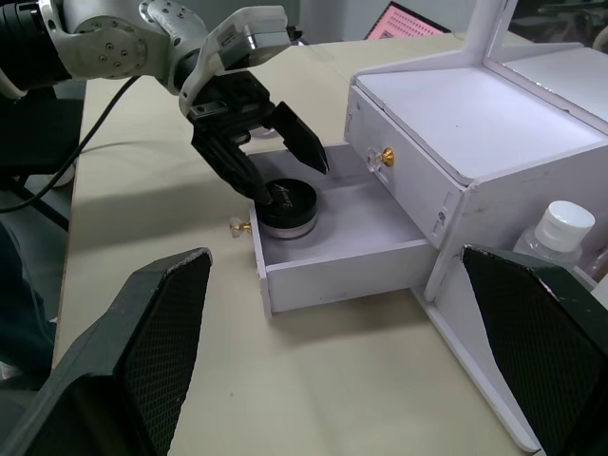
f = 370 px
Q1. What distance separates point <512, 263> from the camera? I need it in m.
A1. 0.081 m

Q2. Can you tell how far point <563, 432> is from the camera? I need it in m.
A2. 0.066 m

Q3. From this vantage point, how far off is point <97, 291>? I need it in m.
A3. 0.285 m

